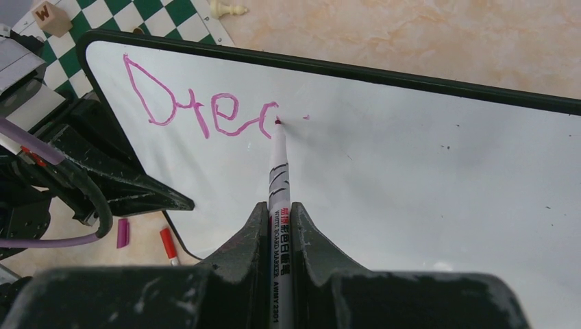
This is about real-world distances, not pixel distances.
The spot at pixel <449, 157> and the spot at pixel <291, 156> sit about 9.5 cm from each other.
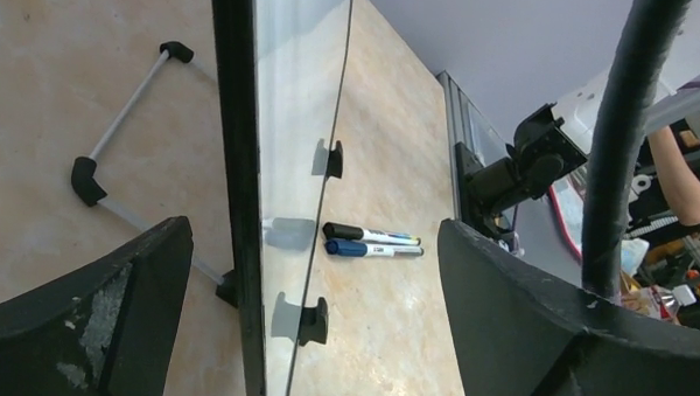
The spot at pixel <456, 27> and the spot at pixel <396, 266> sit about 56.3 cm from each other.
